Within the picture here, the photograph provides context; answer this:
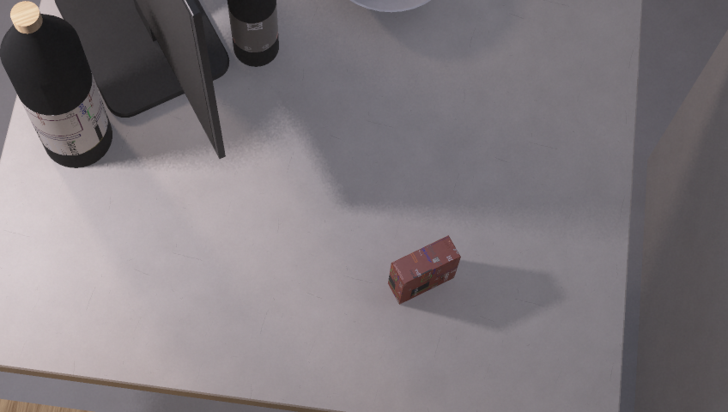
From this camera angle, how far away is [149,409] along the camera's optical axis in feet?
7.252

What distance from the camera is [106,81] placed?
1625mm

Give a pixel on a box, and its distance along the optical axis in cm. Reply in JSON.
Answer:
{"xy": [423, 269], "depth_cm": 147.2}

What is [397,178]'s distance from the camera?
1601 millimetres

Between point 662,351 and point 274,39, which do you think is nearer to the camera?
point 274,39

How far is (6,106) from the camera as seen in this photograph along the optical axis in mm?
2411

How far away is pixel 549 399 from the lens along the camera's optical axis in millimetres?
1505

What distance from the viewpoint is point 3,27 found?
2471mm

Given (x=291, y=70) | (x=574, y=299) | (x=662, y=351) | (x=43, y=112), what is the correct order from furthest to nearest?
(x=662, y=351), (x=291, y=70), (x=574, y=299), (x=43, y=112)

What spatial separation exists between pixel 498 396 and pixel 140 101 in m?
0.584

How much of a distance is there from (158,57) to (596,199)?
592 mm

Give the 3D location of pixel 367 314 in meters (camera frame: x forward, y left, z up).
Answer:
(1.535, -0.005, -0.132)

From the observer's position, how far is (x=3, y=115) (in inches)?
94.62

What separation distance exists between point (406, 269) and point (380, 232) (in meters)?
0.114

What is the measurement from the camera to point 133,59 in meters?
1.638

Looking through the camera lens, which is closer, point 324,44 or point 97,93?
point 97,93

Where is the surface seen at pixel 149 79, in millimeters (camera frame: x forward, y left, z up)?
(1628, 276, 163)

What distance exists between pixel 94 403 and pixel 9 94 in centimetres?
63.1
